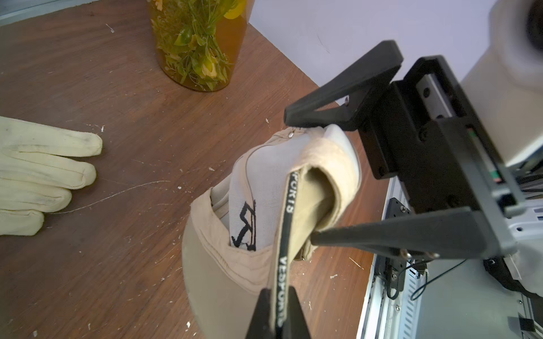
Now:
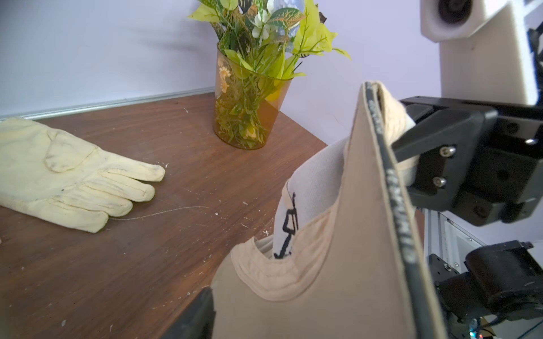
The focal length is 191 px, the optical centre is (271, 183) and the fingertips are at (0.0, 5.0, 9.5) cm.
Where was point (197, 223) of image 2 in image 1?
[159, 202]
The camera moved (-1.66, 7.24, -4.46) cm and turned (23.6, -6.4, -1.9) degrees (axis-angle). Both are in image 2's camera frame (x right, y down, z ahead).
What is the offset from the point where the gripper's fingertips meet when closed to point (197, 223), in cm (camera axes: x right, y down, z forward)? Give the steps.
In image 1: (159, 202)
Lens distortion: small
Without the rotation = (159, 202) rotated by (-23.6, 6.4, 1.9) degrees = (172, 282)
Parallax in y = 282 - 223 = 59 px
Pixels from centre = 282 - 183 = 99 px
Depth = (focal length · move down - pixels from centre · move ahead) / parallax = (191 · 7.24 - 99 · (-4.46)) / 59 = (1382.84 - (-441.54)) / 59 = 1824.38 / 59 = 30.9 cm
Right of the camera ≈ -12.0 cm
Down from the camera ≈ 5.9 cm
From the fingertips = (right, down, depth) - fingertips = (-12.0, 5.9, 30.9) - (0.0, 5.0, 9.5) = (-12.0, 0.9, 21.4) cm
Between the fingers? no
